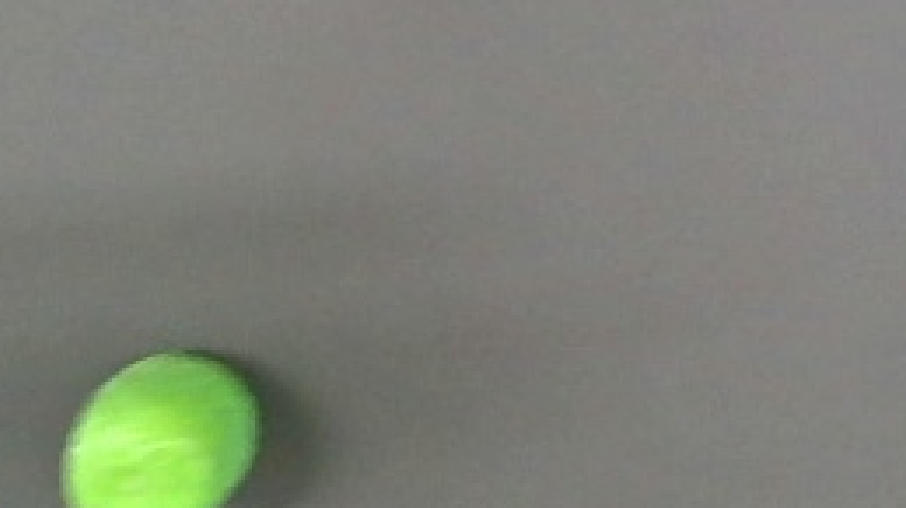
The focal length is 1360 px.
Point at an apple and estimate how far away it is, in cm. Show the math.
Pixel: (162, 446)
Opposite edges: (92, 400), (236, 493)
Size in the image = sqrt((236 - 92)**2 + (493 - 400)**2) = 171 px
Real size ~ 7.4 cm
Distance from the camera = focal length * real size / size in the image = 1360 * 7.4 / 171 = 58.9 cm
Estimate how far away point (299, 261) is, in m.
0.611
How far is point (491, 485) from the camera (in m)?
0.632
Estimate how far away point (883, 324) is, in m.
0.608
